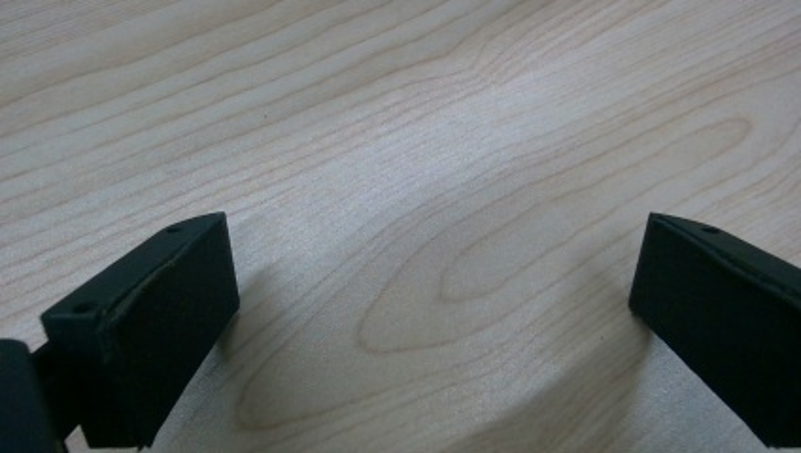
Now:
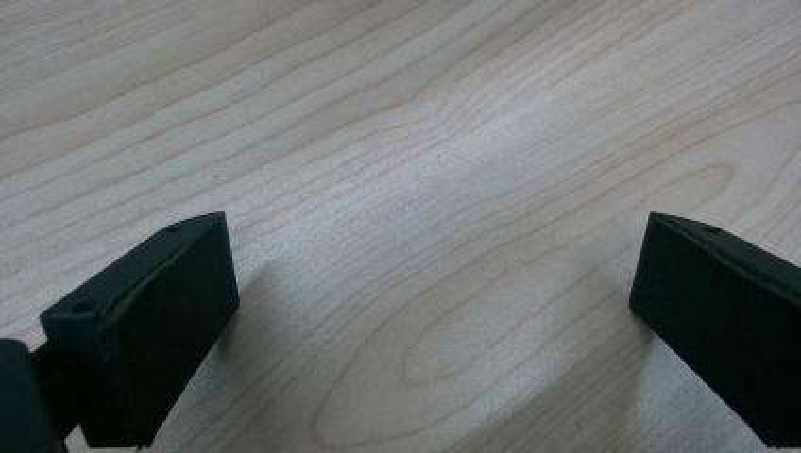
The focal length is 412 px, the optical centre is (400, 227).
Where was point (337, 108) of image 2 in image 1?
[377, 60]
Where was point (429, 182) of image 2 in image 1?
[464, 126]
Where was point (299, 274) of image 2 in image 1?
[345, 202]
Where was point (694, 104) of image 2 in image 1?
[714, 65]
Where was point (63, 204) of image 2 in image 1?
[127, 137]
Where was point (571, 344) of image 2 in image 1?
[596, 269]
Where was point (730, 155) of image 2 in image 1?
[748, 111]
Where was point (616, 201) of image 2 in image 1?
[639, 148]
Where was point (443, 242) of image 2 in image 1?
[477, 178]
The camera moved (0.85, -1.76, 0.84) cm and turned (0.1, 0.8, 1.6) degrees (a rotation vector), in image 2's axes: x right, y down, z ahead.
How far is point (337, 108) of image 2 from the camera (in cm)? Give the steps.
In image 1: (377, 60)
Lens distortion: small
Corrected for the turn = (377, 60) rotated by (-0.1, -0.8, -1.6) degrees = (367, 61)
Shift in y = 61 - 108 = -47 px
Pixels from centre = 61 - 227 = -166 px
Depth = (focal length · move down - pixels from centre · move ahead) / shift = (412 · (-1.76) - (-166) · 0.84) / (-47) = (-725.12 - (-139.44)) / (-47) = -585.68 / (-47) = 12.5 cm
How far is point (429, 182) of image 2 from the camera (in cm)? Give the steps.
In image 1: (464, 126)
Lens distortion: small
Corrected for the turn = (464, 126) rotated by (-0.1, -0.8, -1.6) degrees = (455, 125)
Shift in y = 125 - 182 = -57 px
Pixels from centre = 125 - 227 = -102 px
Depth = (focal length · move down - pixels from centre · move ahead) / shift = (412 · (-1.76) - (-102) · 0.84) / (-57) = (-725.12 - (-85.68)) / (-57) = -639.44 / (-57) = 11.2 cm
